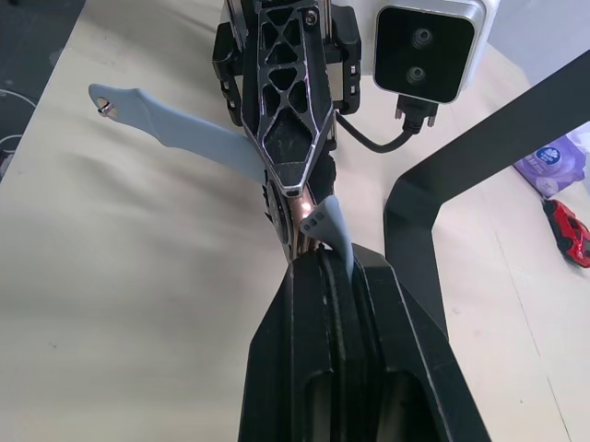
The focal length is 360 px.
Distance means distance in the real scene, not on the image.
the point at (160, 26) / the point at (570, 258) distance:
0.50 m
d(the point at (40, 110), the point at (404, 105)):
0.18 m
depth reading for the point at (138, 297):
0.15 m
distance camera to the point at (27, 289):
0.13 m
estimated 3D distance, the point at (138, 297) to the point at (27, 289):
0.04 m
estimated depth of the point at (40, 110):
0.17 m
